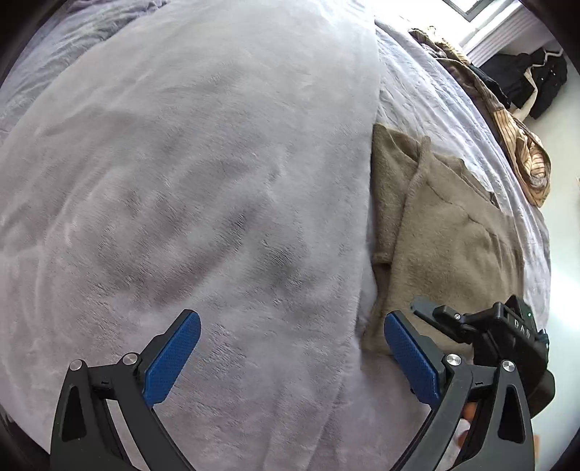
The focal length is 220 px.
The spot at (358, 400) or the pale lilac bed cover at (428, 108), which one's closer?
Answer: In the depth comparison of the pale lilac bed cover at (428, 108) and the spot at (358, 400), the closer one is the spot at (358, 400).
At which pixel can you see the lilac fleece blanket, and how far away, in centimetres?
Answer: (188, 188), 14.8 centimetres
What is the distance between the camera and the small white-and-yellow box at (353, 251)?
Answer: No small white-and-yellow box in view, so I can't say.
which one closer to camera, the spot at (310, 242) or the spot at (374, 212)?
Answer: In this photo, of the spot at (310, 242) and the spot at (374, 212), the one closer to the camera is the spot at (310, 242).
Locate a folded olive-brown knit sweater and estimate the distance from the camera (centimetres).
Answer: (450, 253), 21.1 centimetres
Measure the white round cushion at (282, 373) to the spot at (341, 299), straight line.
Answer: I'd need a view that shows the white round cushion, and this one doesn't.
